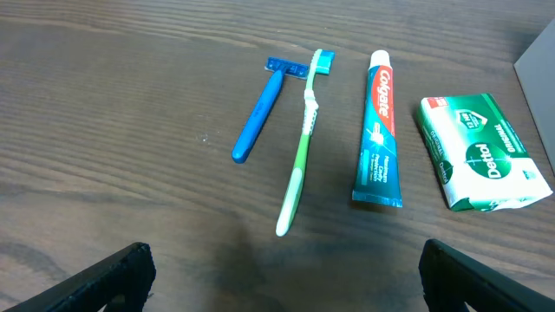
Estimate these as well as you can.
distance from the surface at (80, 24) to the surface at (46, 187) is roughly 8.6 inches
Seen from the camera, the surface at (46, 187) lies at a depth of 8.6 inches.
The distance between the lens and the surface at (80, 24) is 12.9 inches.
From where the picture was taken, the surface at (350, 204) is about 7.9 inches away.
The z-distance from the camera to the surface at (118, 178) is 8.7 inches.
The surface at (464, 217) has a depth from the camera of 7.6 inches.
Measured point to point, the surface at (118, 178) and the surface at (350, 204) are 7.1 inches apart.
